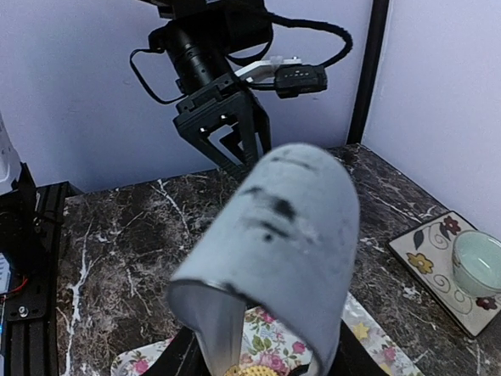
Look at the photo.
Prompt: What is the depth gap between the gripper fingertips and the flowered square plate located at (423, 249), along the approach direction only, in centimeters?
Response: 26.2 centimeters

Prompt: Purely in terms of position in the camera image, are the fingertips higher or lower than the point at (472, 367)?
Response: higher

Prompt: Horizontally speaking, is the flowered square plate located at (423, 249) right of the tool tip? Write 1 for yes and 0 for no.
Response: 1

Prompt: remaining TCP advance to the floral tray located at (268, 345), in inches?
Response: 4.5 inches

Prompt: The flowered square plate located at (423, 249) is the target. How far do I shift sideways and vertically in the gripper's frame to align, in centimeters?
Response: 25.9 centimeters to the right, 20.3 centimeters down

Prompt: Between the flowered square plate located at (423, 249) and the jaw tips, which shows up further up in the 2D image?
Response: the flowered square plate located at (423, 249)

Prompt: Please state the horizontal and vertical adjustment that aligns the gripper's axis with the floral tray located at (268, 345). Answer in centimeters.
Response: 0.5 centimeters to the right, 20.8 centimeters down

